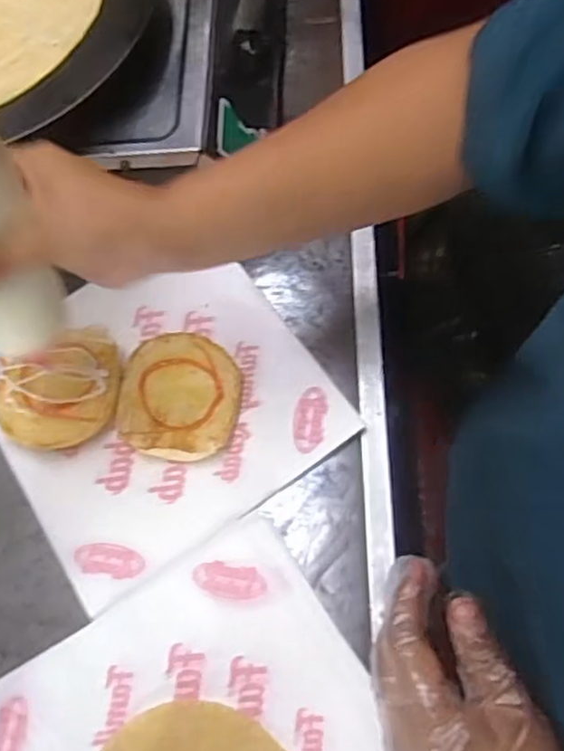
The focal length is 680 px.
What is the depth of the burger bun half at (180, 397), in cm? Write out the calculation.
Opposite edges: (180, 331), (180, 462)
True size ~ 10.6 cm
Apparent size = 462 - 331 = 131 px
Distance from the camera = focal length * true size / apparent size = 680 * 10.6 / 131 = 55.0 cm
